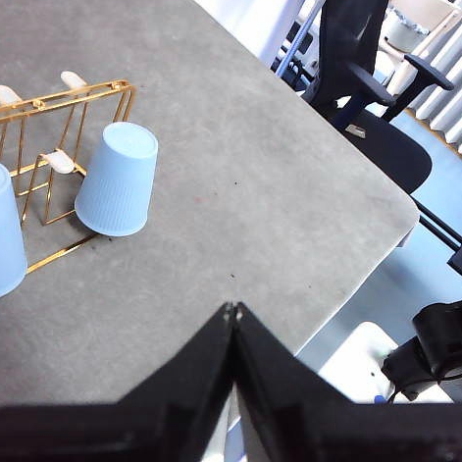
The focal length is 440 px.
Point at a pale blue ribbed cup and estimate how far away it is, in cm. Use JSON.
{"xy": [113, 197], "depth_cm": 48.5}
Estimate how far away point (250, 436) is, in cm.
9.7
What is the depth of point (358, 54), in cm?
171.1
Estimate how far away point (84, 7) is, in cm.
84.6
